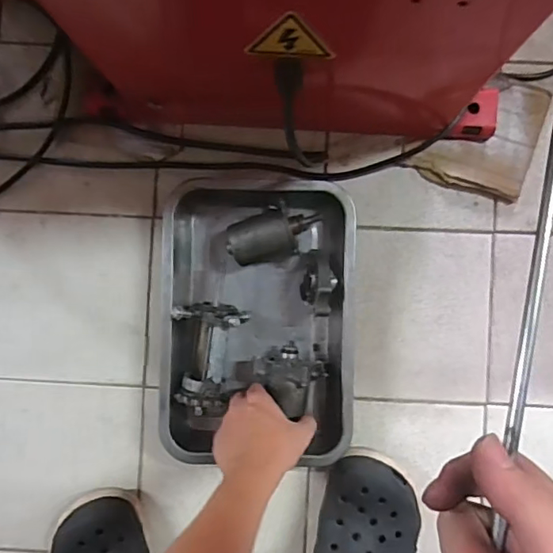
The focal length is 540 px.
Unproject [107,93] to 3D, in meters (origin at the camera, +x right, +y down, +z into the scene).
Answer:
(-0.196, -0.212, 0.627)

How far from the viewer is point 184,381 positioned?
595mm

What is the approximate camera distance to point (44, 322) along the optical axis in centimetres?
64.7

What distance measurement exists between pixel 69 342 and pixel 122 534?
225mm

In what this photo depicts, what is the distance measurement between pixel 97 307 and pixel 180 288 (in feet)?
0.359

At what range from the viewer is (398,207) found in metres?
0.634

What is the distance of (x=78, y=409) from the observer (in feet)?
2.154

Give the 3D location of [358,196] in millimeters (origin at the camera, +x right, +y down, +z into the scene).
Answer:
(96, -94, 636)

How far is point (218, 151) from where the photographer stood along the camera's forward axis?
0.661 metres

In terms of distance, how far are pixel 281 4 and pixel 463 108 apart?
0.792 feet

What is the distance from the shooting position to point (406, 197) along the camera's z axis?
2.083 feet

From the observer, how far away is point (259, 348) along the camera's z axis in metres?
0.653

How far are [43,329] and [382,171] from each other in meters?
0.445

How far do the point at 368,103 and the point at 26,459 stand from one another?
0.591 m

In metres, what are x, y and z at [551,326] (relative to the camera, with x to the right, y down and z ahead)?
(0.335, 0.060, 0.660)

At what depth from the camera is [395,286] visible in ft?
2.082

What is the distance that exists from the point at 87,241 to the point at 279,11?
13.91 inches

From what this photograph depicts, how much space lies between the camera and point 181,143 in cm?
65.4
